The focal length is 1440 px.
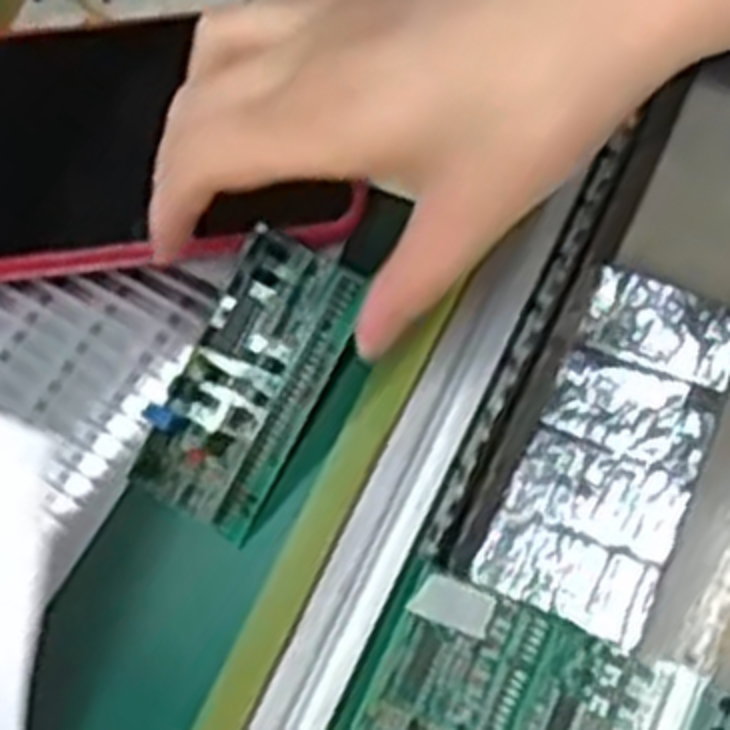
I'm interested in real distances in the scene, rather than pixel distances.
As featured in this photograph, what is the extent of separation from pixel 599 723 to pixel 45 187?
435mm

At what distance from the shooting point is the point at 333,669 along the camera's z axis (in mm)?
397

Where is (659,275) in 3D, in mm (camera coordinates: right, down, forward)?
(109, -33, 529)

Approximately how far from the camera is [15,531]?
0.334 meters

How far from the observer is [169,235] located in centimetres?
37.1

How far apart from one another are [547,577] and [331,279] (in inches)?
6.07

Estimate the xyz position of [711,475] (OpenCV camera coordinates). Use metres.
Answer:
(0.123, 0.039, 0.505)

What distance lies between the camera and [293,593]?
40.0 centimetres

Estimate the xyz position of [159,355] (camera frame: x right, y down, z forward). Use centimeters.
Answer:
(-6.0, -0.3, 43.0)

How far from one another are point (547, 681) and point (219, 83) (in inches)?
7.14

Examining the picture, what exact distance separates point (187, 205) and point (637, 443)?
216 millimetres

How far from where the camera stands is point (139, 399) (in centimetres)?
42.6

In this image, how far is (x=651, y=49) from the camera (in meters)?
0.323

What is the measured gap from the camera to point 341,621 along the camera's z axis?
0.402 metres

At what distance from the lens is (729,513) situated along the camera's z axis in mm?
503

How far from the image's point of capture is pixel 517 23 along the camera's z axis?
1.071 feet
